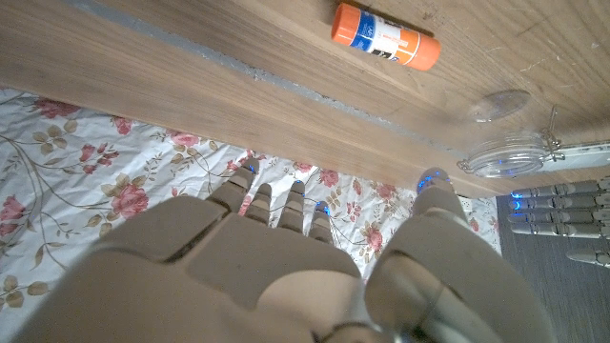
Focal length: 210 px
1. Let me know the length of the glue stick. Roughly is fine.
Roughly 4 inches
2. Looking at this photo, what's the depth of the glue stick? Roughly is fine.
Roughly 7 inches
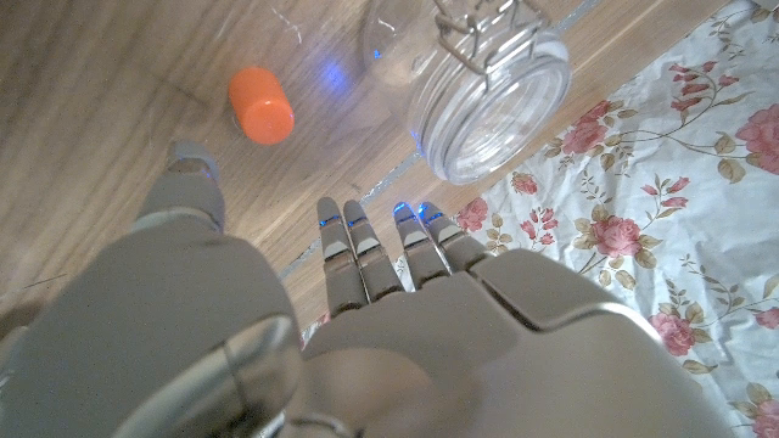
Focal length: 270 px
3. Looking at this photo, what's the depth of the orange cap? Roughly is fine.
Roughly 5 inches
